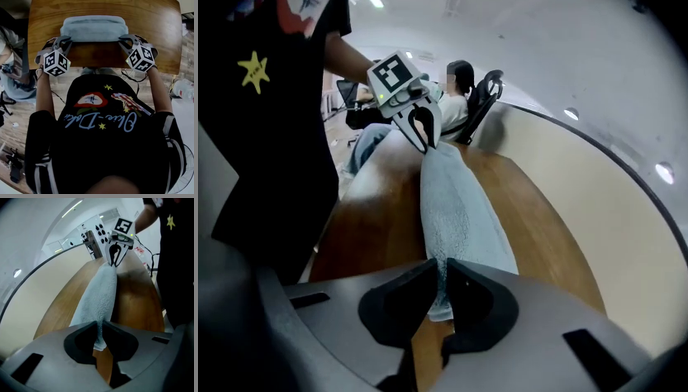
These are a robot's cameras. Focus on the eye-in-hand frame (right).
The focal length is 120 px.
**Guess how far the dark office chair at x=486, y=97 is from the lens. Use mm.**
Around 546 millimeters.

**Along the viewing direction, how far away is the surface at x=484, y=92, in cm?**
That's 53.9 centimeters.

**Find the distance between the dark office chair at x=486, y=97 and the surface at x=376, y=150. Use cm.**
It comes to 61.8 centimeters.

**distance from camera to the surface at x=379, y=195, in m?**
The surface at x=379, y=195 sits about 0.202 meters away.

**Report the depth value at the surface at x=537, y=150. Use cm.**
Close to 44.1 centimeters.

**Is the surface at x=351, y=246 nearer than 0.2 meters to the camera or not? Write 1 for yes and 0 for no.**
1

